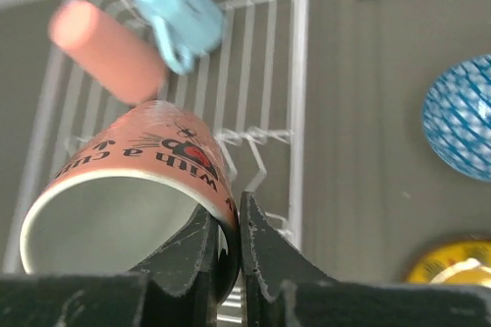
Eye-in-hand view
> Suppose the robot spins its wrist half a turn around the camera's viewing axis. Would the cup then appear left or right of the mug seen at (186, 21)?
right
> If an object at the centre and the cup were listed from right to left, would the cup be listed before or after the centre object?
after
